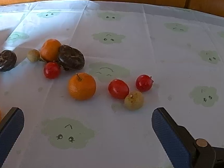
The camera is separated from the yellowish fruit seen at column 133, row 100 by 20.1 cm.
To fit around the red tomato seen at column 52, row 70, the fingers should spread 2.9 cm.
